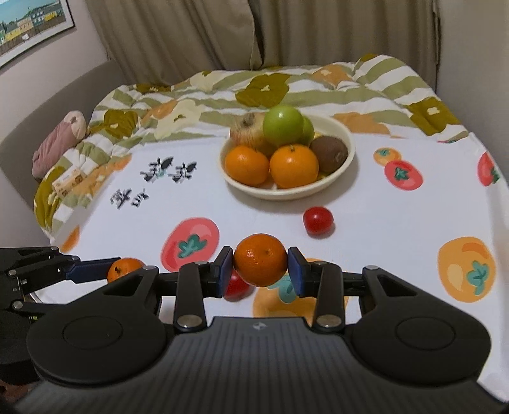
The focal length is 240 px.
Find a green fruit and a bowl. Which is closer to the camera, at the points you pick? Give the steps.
Green fruit: pixel (283, 122), depth ≈ 28.5 cm
Bowl: pixel (324, 125), depth ≈ 37.0 cm
Comparison: 28.5 < 37.0
Answer: green fruit
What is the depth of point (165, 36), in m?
1.206
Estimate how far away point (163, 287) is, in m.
0.090
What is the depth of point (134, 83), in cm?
150.7
